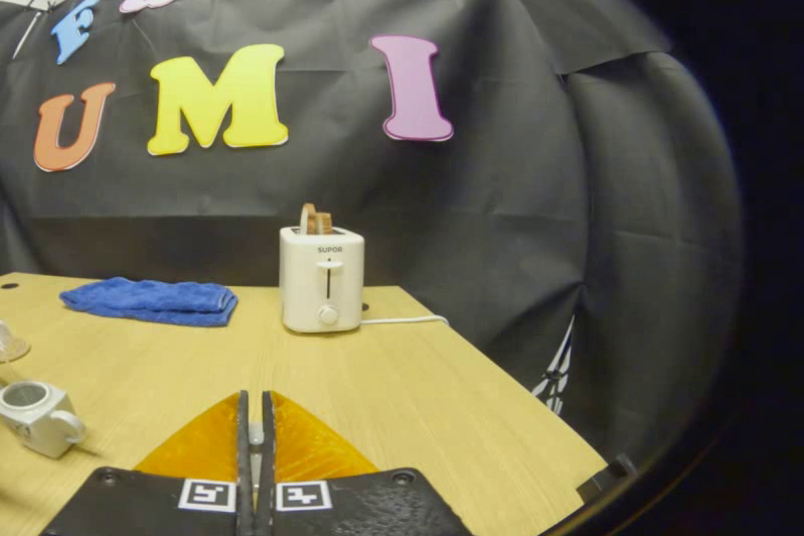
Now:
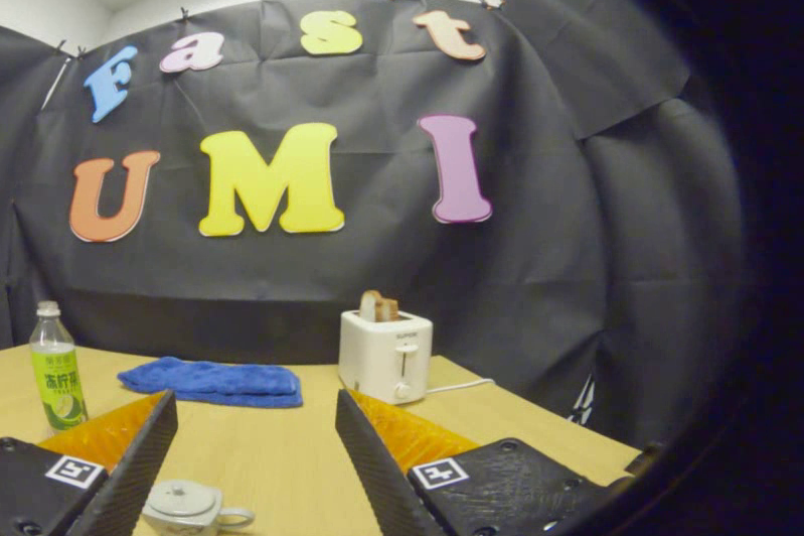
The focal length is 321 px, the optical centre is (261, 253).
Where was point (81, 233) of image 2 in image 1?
[42, 164]
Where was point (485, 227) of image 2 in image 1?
[447, 150]
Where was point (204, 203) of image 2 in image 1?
[152, 124]
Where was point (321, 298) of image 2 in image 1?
[263, 214]
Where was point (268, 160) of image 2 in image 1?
[213, 80]
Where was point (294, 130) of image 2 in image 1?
[241, 51]
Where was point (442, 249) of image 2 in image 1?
[396, 169]
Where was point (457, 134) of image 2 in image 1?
[414, 54]
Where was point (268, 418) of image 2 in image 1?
[186, 336]
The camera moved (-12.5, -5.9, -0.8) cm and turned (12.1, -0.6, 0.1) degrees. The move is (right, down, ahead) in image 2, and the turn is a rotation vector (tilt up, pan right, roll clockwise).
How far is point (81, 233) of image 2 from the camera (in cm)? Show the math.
Same point in image 1: (42, 164)
Lens distortion: too large to triangulate
Depth by eye ~ 87.5 cm
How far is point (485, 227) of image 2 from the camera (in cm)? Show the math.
Same point in image 1: (447, 150)
Lens distortion: too large to triangulate
Depth by eye ~ 62.5 cm
